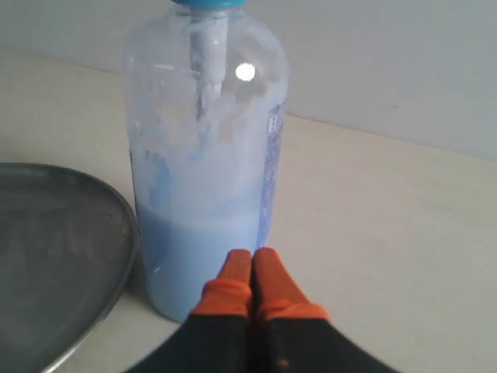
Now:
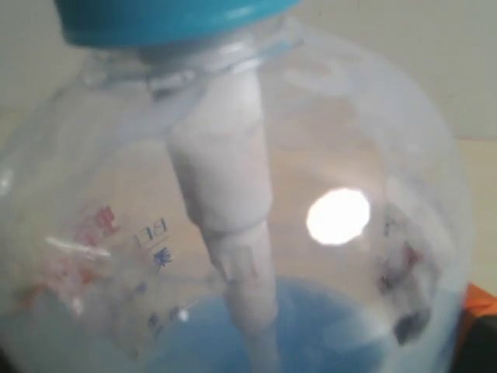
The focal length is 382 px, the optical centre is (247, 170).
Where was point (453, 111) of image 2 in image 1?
[359, 111]
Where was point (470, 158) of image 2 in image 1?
[363, 142]
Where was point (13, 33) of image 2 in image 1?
out of view
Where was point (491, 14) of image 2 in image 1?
[390, 50]
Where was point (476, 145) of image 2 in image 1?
[369, 136]
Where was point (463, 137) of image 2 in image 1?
[363, 130]
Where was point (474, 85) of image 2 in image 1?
[374, 95]
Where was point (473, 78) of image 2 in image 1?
[374, 90]
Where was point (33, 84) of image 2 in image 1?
[40, 25]
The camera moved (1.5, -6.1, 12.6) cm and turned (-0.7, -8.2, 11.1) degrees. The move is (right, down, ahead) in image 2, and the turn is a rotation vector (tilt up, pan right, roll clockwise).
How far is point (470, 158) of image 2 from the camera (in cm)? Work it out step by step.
In image 1: (363, 142)
Lens distortion: small
With the camera's turn undone = (363, 142) rotated by (0.7, 8.2, -11.1) degrees = (417, 107)
Parallax in x = 417 - 470 = -53 px
Pixels from centre = 417 - 247 = 170 px
Depth = (focal length * move right - pixels from centre * move ahead) / parallax = (382 * 1.5 - 170 * 12.6) / (-53) = (573 - 2142) / (-53) = -1569 / (-53) = 29.6 cm
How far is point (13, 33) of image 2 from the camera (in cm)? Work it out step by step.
In image 1: out of view, so can't triangulate
Depth ~ 48.7 cm
